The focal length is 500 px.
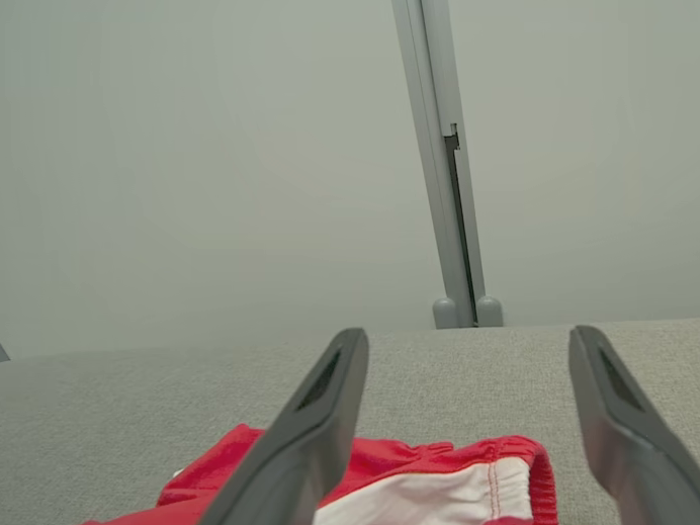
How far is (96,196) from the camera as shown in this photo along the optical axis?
0.89m

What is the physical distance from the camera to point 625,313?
2.170ft

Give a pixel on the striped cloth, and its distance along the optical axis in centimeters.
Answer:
(419,513), 17.7 centimeters

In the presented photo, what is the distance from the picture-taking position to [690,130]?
55.0 cm

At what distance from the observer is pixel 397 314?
0.80 m

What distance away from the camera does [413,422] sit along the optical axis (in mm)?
308

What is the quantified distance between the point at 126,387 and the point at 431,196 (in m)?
0.43

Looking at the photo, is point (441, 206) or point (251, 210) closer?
point (441, 206)

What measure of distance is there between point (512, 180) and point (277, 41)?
13.91 inches

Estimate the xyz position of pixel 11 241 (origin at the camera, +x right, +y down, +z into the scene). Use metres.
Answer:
(-0.574, -0.033, 0.994)

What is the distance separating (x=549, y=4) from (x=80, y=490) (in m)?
0.63

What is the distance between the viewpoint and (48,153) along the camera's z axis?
89.0 centimetres

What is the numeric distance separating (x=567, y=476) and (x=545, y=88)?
0.51 metres

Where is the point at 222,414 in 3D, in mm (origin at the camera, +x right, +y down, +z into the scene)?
(-90, 109, 377)

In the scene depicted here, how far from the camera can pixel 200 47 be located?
737 mm

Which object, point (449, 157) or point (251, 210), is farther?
point (251, 210)

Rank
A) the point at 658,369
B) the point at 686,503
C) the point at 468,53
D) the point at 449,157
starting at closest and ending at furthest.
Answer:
the point at 686,503 → the point at 658,369 → the point at 468,53 → the point at 449,157

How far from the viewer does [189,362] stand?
1.615 ft
